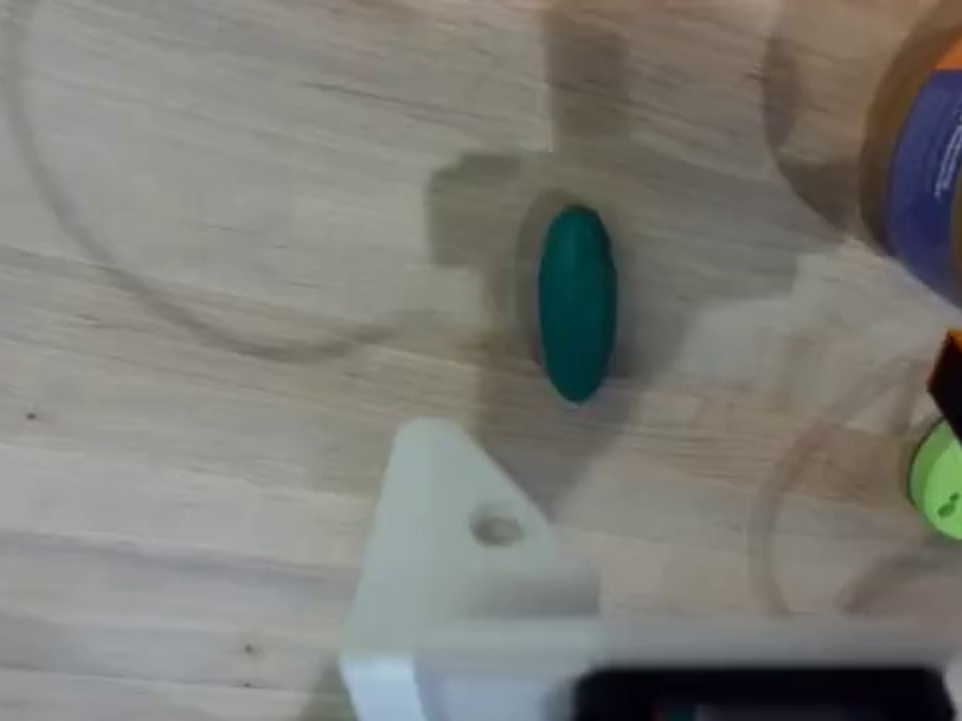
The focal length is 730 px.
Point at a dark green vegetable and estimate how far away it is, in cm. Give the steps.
Location: (576, 301)
Opposite edges: (577, 203), (577, 401)
Apparent size = 401 - 203 = 198 px
Physical size ≈ 8.6 cm
Depth = focal length · physical size / apparent size = 730 · 8.6 / 198 = 31.7 cm
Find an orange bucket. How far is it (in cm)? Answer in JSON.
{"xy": [960, 149], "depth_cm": 26.3}
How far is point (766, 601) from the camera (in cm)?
41.2
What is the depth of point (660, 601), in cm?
40.0
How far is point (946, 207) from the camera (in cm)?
26.1
